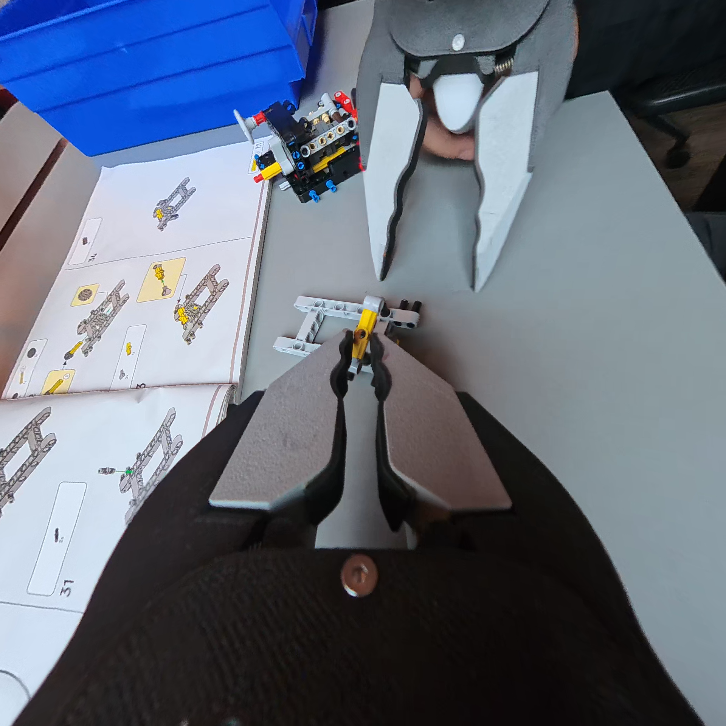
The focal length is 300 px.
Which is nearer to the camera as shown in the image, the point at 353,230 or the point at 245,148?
the point at 353,230

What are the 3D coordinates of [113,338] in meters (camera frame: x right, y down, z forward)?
(-0.187, -0.018, 0.228)

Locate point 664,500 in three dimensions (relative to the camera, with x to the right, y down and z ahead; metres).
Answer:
(0.132, 0.060, 0.133)

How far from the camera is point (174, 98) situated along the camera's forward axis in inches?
11.96

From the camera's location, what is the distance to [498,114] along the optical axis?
0.148 metres

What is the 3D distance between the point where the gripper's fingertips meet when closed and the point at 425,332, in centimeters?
5.2

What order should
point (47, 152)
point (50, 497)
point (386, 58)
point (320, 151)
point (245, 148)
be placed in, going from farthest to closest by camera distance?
point (47, 152) → point (245, 148) → point (320, 151) → point (50, 497) → point (386, 58)

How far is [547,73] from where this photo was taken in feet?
0.454

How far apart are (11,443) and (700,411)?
0.378 m

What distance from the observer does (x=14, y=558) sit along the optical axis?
0.551ft

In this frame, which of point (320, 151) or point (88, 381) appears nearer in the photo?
point (88, 381)

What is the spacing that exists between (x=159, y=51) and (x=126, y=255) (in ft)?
0.601

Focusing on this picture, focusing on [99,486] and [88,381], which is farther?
[88,381]

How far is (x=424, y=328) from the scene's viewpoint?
0.618 ft

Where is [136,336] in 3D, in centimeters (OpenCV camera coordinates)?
(-16.7, -2.0, 22.4)

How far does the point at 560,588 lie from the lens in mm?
51

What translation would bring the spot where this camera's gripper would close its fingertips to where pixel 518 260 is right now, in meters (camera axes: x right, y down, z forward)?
(0.100, -0.051, 0.043)

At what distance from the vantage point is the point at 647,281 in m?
0.174

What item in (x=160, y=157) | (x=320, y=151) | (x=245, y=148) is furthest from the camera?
(x=160, y=157)

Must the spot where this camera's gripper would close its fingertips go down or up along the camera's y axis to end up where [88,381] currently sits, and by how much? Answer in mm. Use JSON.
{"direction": "down", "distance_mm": 28}

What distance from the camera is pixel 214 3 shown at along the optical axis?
0.789ft

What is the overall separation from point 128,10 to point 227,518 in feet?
1.295

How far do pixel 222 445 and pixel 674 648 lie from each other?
180 mm

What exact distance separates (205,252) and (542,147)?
0.275 m

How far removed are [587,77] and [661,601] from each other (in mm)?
344

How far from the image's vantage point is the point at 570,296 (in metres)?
0.179

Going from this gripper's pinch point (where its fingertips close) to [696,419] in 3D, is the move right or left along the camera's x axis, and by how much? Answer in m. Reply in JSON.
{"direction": "right", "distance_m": 0.157}
